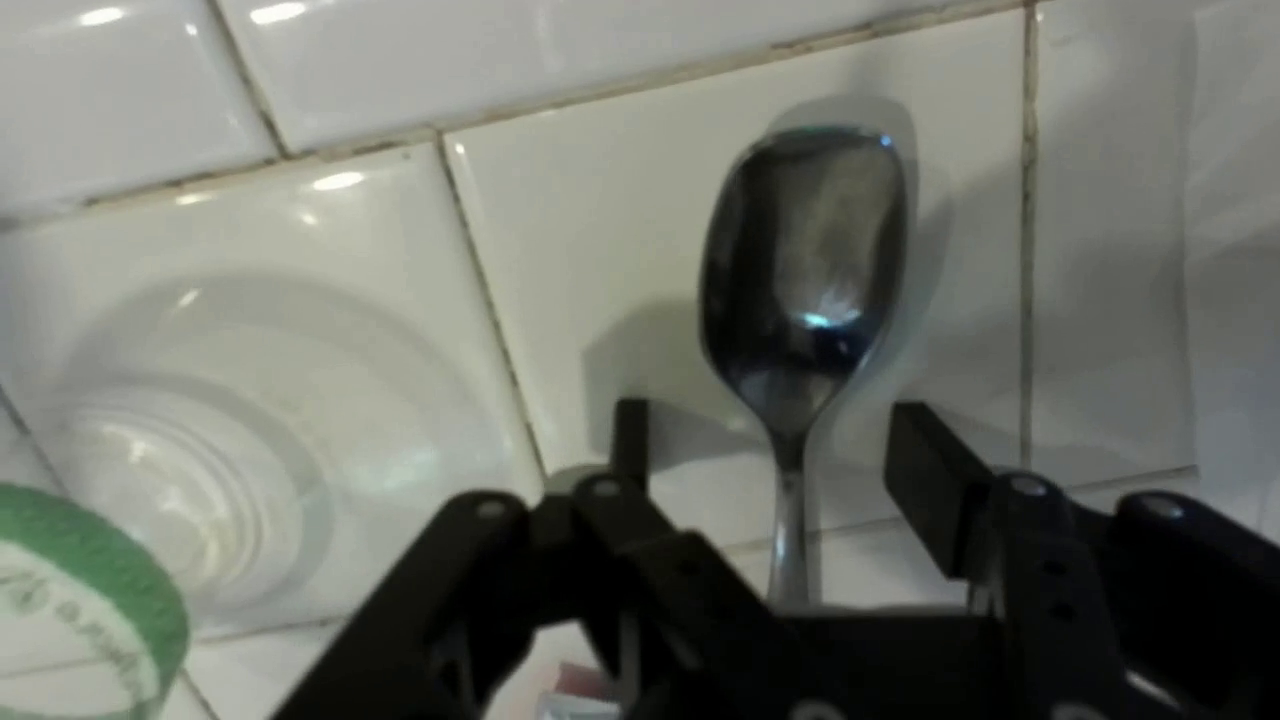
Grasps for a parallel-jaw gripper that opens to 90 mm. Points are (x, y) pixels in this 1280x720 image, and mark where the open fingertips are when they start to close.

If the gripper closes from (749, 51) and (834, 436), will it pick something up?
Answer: No

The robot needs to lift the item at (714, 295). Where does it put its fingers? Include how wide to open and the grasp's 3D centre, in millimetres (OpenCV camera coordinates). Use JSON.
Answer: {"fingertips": [[598, 300], [982, 232]], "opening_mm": 75, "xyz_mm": [28, -18, 143]}

